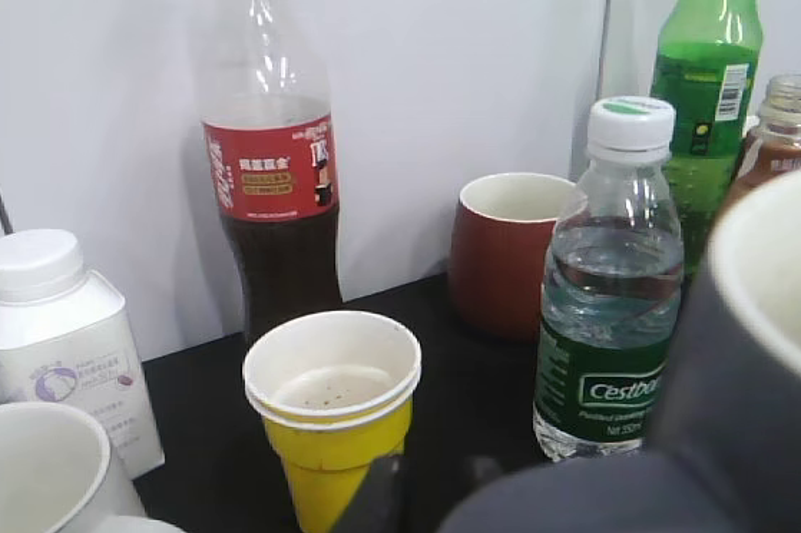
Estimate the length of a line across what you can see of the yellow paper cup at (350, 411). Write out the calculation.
True size: about 6.0 cm
Edges: (270, 444), (418, 384)
Size in pixels = sqrt((418 - 270)^2 + (444 - 384)^2) = 160 px
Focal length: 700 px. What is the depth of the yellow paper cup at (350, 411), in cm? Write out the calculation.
Distance = focal length * true size / size in pixels = 700 * 6.0 / 160 = 26.2 cm
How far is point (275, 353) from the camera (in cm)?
29.0
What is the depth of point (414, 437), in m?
0.346
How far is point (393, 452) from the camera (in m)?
0.276
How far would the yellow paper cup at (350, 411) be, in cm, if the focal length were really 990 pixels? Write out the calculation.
Distance = focal length * true size / size in pixels = 990 * 6.0 / 160 = 37.1 cm
